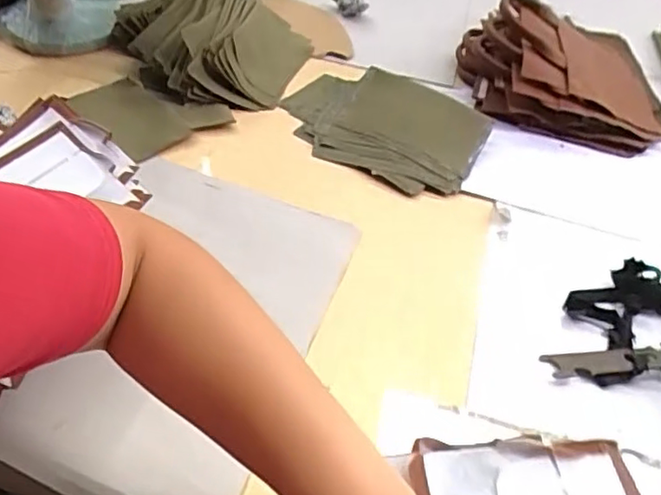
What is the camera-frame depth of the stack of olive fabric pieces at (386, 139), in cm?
77.7
